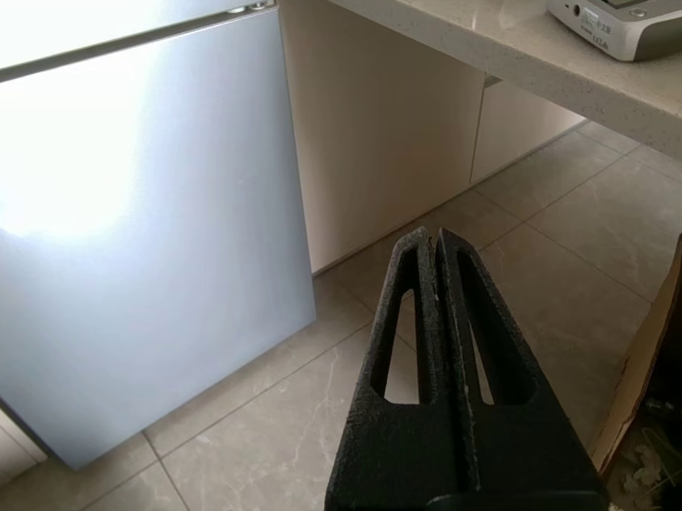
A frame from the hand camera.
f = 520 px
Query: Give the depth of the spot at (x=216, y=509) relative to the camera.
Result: Approx. 104.1 cm.
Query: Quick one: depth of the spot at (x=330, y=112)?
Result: Approx. 108.7 cm.
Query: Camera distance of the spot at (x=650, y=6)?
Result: Approx. 49.9 cm.
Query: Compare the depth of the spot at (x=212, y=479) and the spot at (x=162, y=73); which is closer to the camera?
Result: The spot at (x=162, y=73).
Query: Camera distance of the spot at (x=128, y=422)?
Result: Approx. 110.2 cm.
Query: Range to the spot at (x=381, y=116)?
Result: Approx. 118.6 cm.
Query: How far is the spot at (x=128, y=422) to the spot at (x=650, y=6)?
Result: Approx. 112.3 cm.
